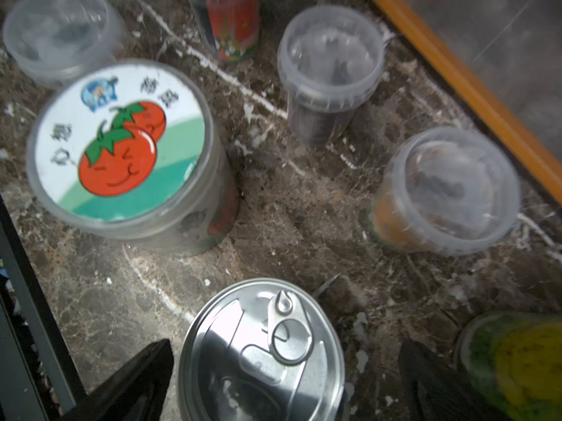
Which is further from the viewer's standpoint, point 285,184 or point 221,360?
point 285,184

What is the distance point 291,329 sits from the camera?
0.354 ft

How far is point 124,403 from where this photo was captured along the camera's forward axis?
0.067 meters

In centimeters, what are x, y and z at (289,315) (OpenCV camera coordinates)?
(0.4, 4.6, 11.0)

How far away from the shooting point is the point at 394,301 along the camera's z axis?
17.3 cm

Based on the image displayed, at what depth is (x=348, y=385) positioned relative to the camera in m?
0.157

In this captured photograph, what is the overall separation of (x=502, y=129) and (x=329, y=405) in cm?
23.1

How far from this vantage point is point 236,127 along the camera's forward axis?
212 mm

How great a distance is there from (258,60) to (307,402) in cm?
25.4

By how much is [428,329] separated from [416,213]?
0.097m

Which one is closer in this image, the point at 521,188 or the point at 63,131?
the point at 63,131

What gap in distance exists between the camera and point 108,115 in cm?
11.1

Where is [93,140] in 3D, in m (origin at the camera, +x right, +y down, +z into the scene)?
(-0.085, -0.029, 0.108)

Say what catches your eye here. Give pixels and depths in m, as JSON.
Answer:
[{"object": "pull-tab tin can", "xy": [262, 356], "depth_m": 0.105}]

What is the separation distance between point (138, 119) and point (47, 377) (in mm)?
178

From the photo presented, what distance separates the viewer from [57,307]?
16.8 centimetres

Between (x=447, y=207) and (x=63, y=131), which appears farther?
(x=447, y=207)

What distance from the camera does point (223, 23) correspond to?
194 mm
